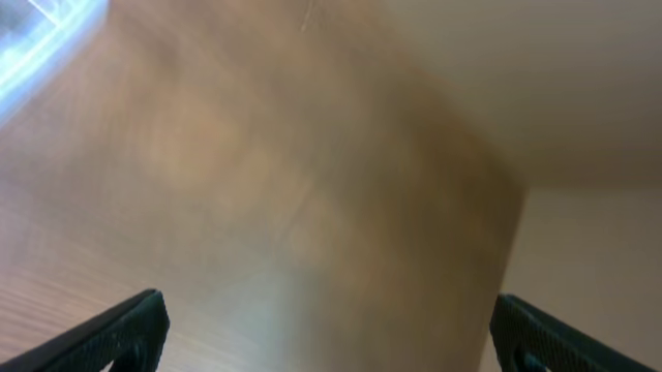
lens-to-point at (413, 156) distance (cm) ... 55.0
lens-to-point at (192, 142) distance (cm) ... 36.0
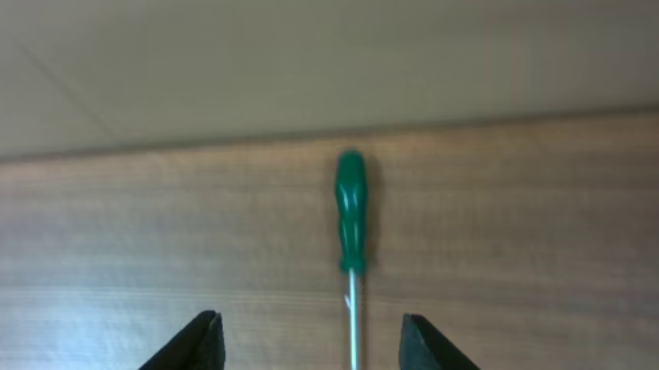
lens-to-point at (189, 273) distance (cm) ... 25.7
lens-to-point at (69, 175) distance (cm) ... 30.4
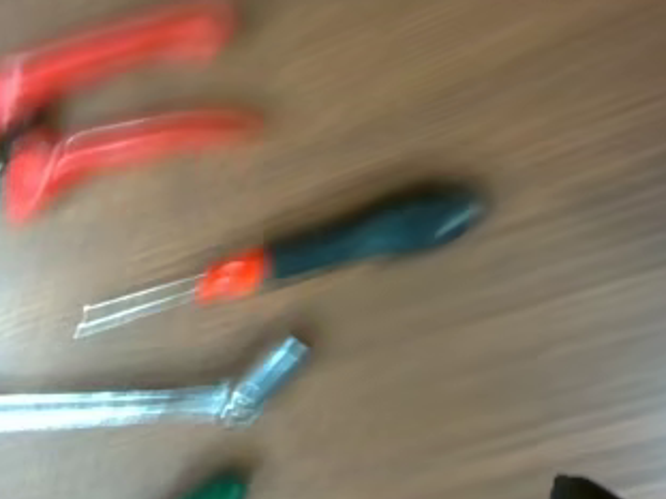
lens-to-point at (200, 377) distance (cm) ... 26.4
lens-to-point at (395, 326) distance (cm) ... 26.2
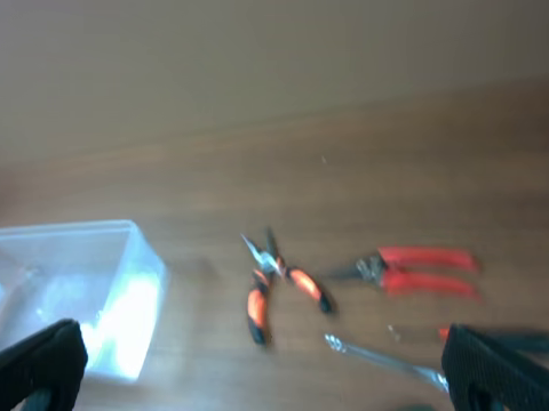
lens-to-point at (151, 109) distance (cm) ... 65.7
lens-to-point at (472, 125) distance (cm) ... 53.9
